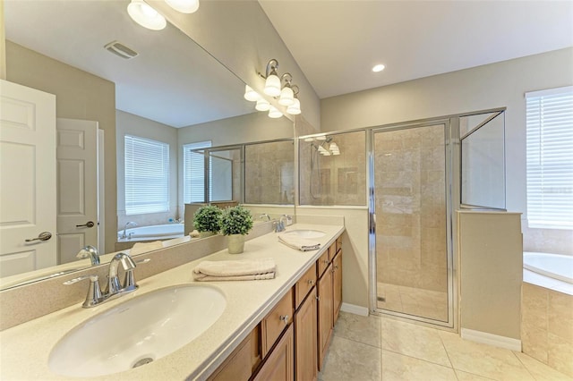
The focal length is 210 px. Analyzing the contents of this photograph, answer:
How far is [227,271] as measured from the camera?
851 millimetres

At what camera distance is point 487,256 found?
5.47ft

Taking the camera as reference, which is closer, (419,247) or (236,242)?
(236,242)

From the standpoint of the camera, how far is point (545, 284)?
1.49 meters

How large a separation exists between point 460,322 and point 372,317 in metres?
0.71

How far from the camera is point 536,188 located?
218cm

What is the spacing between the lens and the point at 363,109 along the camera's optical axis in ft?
9.52

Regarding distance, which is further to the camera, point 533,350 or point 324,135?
point 324,135

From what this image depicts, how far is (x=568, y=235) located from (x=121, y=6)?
12.8 ft

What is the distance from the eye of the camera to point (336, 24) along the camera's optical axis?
5.95 feet

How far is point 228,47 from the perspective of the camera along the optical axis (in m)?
1.35

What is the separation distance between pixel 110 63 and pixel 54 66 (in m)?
0.19

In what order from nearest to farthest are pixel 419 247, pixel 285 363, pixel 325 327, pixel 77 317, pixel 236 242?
pixel 77 317, pixel 285 363, pixel 236 242, pixel 325 327, pixel 419 247

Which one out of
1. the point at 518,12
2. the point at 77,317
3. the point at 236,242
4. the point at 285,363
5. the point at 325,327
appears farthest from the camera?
the point at 518,12

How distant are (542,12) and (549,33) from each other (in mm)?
370

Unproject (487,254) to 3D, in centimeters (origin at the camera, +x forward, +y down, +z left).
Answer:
(167, 52, -162)

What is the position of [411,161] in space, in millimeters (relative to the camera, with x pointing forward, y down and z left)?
(2504, -352, -1511)

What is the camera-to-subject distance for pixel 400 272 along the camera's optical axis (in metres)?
2.62

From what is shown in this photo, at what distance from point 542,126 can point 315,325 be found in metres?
3.03

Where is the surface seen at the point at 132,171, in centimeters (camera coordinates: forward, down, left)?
(86, -8, 65)

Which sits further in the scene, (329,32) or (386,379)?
(329,32)

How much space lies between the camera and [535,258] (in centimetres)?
203

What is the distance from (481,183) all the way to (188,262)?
8.41 ft
